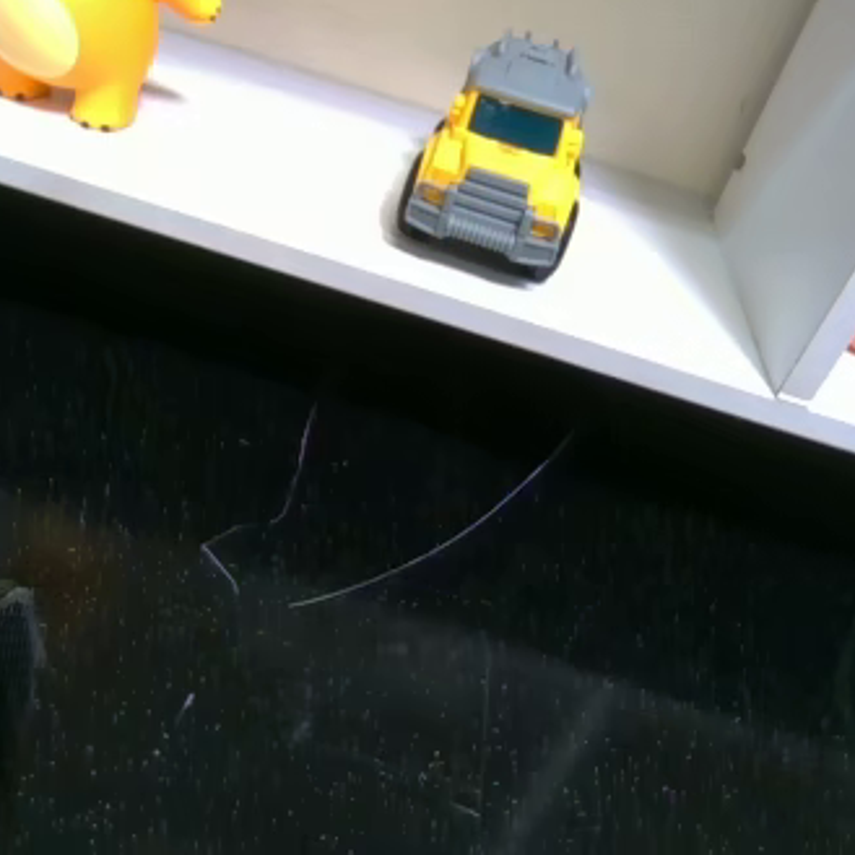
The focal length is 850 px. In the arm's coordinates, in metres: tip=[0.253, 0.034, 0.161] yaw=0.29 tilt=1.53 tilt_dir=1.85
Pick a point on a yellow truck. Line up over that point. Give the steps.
Yellow truck: at (492, 193)
Where the gripper would land: below the image
Error right in the image ≈ 0.020 m
Error up in the image ≈ 0.222 m
Image right, in the arm's axes = (cos(yaw), sin(yaw)) = (cos(0.29), sin(0.29)) = (0.958, 0.286)
Image up, in the arm's axes = (-sin(yaw), cos(yaw)) = (-0.286, 0.958)
Move = error right × image right + error up × image up = 0.020 × (0.958, 0.286) + 0.222 × (-0.286, 0.958) = (-0.044, 0.218) m
Target = tip + move = (0.253, 0.034) + (-0.044, 0.218) = (0.209, 0.252) m
Distance to move = √((-0.044)² + 0.218²) = 0.222 m
Lined up already (within 0.02 m)? 0.222 ≥ 0.02, so no
